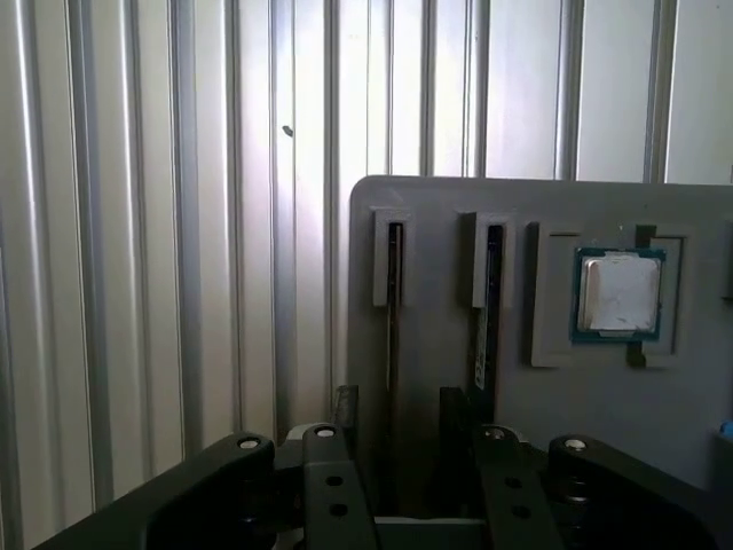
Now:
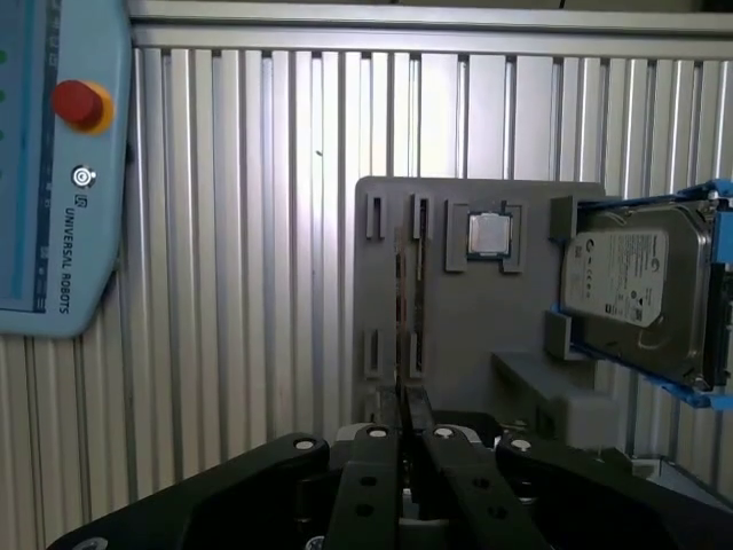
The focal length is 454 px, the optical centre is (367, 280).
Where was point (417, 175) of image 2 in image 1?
[478, 174]
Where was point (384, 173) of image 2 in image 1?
[414, 167]
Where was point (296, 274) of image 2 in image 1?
[241, 361]
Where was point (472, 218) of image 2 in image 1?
[587, 262]
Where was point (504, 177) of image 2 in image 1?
[646, 178]
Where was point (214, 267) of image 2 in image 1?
[87, 347]
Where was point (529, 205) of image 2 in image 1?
[697, 236]
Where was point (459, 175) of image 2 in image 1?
[560, 175]
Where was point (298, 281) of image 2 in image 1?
[245, 374]
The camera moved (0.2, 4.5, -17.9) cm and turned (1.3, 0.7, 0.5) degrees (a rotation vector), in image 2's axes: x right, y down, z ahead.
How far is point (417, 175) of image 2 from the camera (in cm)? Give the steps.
Same point in image 1: (478, 174)
Lens distortion: small
Corrected for the turn = (478, 174) rotated by (-1.3, -0.7, -0.5) degrees = (471, 184)
Parallax in x = 471 - 417 = 54 px
Pixels from centre = 471 - 367 = 104 px
Depth = (focal length * move right - pixels from centre * move ahead) / parallax = (454 * 0.2 - 104 * (-17.9)) / 54 = (90.8 - (-1861.6)) / 54 = 1952.4 / 54 = 36.2 cm
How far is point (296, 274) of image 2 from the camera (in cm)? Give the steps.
Same point in image 1: (241, 361)
Lens distortion: small
Corrected for the turn = (241, 361) rotated by (-1.3, -0.7, -0.5) degrees = (235, 373)
Parallax in y = 373 - 274 = 99 px
Pixels from centre = 373 - 280 = 93 px
Depth = (focal length * move down - pixels from centre * move ahead) / parallax = (454 * 4.5 - 93 * (-17.9)) / 99 = (2043 - (-1664.7)) / 99 = 3707.7 / 99 = 37.5 cm
